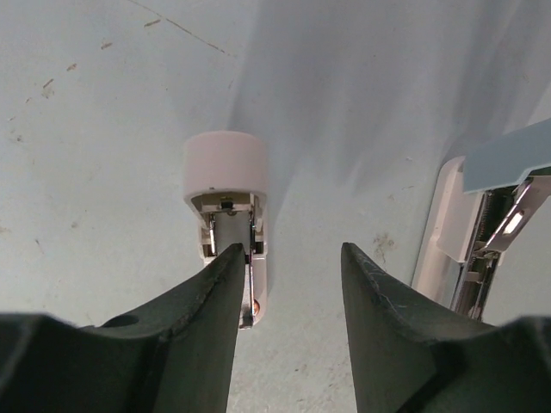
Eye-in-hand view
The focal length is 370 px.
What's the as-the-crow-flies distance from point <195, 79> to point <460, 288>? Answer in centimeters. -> Estimated: 14.2 cm.
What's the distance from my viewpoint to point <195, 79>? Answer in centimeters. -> Looks like 14.9 cm.
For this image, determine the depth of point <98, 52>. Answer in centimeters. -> Around 14.4 cm.
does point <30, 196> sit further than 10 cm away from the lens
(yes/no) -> Yes
